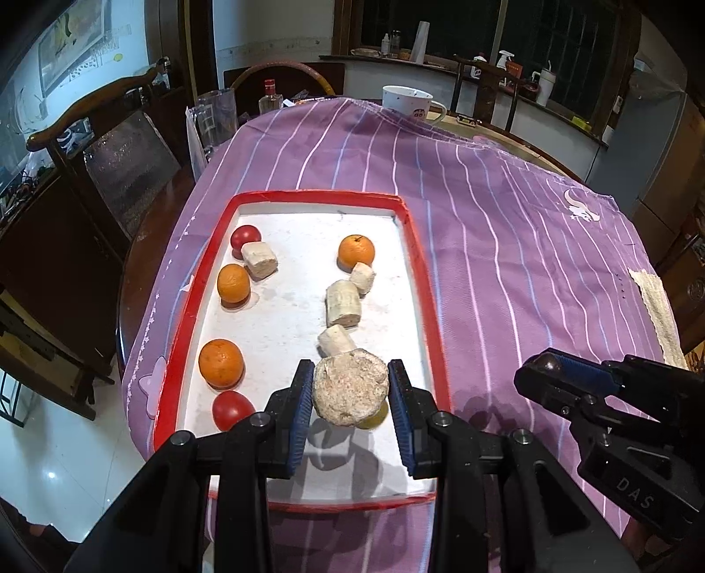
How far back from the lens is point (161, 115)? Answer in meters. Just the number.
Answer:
0.502
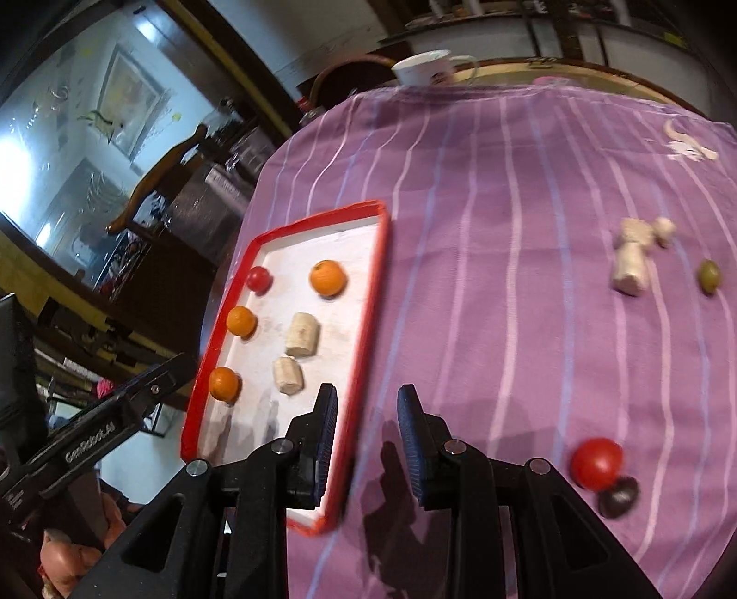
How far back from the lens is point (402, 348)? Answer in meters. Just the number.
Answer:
0.210
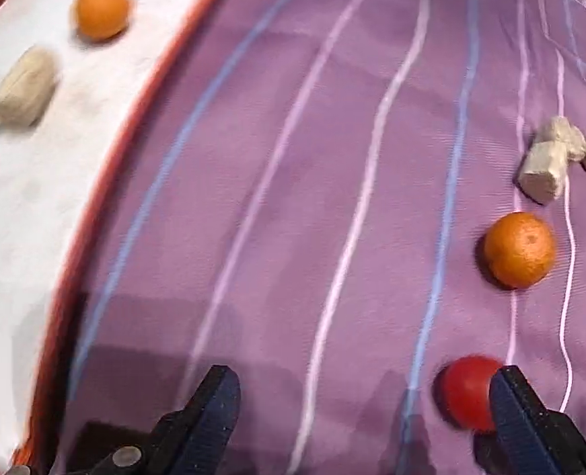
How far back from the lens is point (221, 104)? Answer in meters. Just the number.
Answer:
0.188
